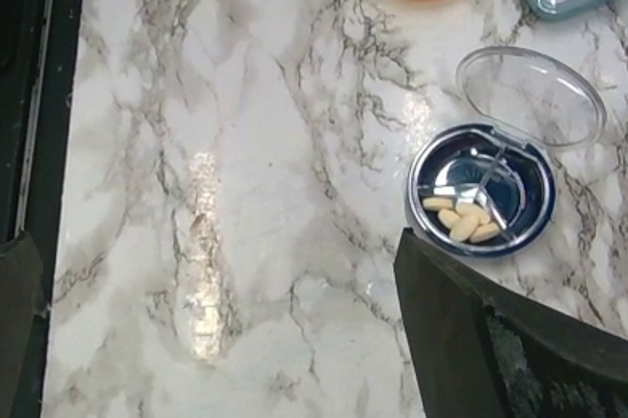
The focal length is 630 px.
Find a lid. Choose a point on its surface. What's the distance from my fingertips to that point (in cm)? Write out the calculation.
Where the fingertips would meet: at (214, 257), depth ≈ 14.9 cm
Lid: at (527, 90), depth ≈ 36.1 cm
Forward = object depth − fingertip depth = 36.1 − 14.9 = 21.2 cm
Right of the fingertips ≈ 17.1 cm
Down from the fingertips ≈ -6.7 cm
Straight-line distance = √(forward² + right² + down²) = √(21.2² + 17.1² + (-6.7)²) = 28.0 cm
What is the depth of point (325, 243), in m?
0.36
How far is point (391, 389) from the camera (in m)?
0.32
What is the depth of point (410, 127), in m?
0.37
